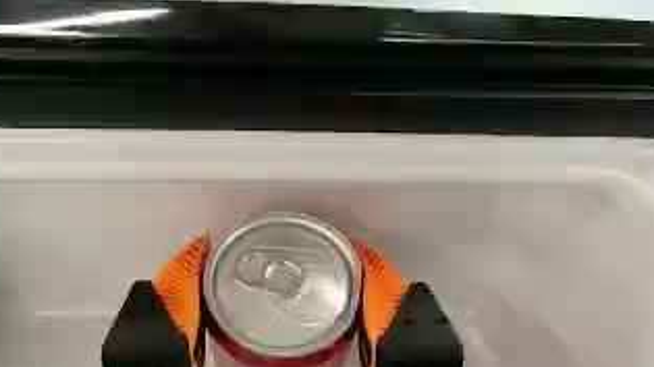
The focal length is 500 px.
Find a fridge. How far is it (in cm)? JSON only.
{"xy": [30, 150], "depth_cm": 14.7}
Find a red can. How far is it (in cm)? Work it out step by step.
Position in the image: (283, 270)
Endpoints: (212, 320), (353, 320)
Size in the image = 353 - 212 = 141 px
True size ≈ 4.5 cm
Distance = focal length · true size / size in the image = 500 · 4.5 / 141 = 16.0 cm
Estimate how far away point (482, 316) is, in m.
0.245
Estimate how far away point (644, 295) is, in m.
0.159
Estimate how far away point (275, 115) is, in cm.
14.6
